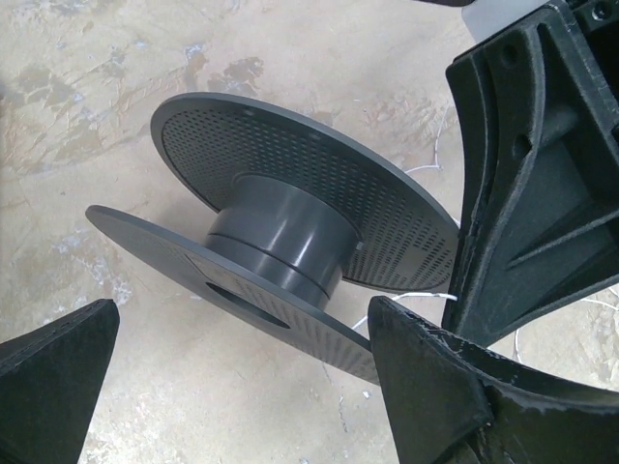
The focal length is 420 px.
Prompt: A horizontal scan of the image sees the black perforated spool located at (225,135) before the grey spool located at (328,217). At which edge, right or left, does the scan finish?
Response: right

Prompt: Reading across the image the way English is read, which one comes later, the black perforated spool located at (225,135) or the grey spool located at (328,217)?
Response: the grey spool

